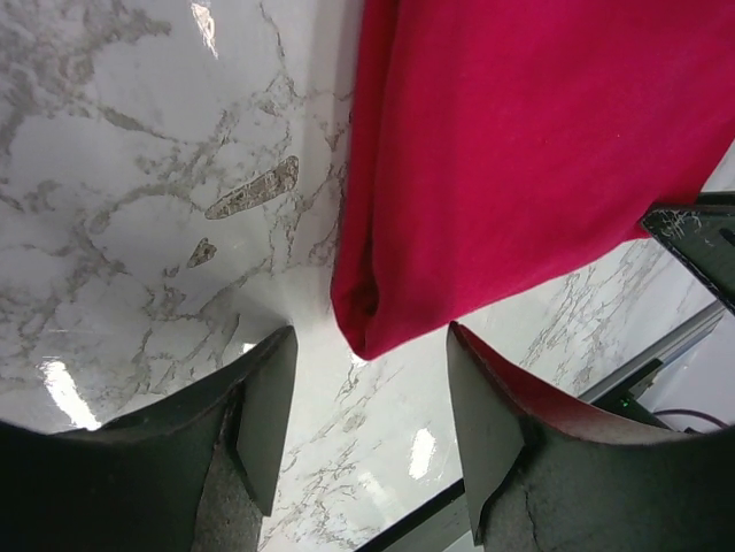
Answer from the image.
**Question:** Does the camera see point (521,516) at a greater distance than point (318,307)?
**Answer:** no

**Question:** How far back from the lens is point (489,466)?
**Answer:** 3.6 in

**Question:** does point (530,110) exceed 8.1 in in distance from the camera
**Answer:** no

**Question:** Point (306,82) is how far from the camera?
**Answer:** 4.1 in

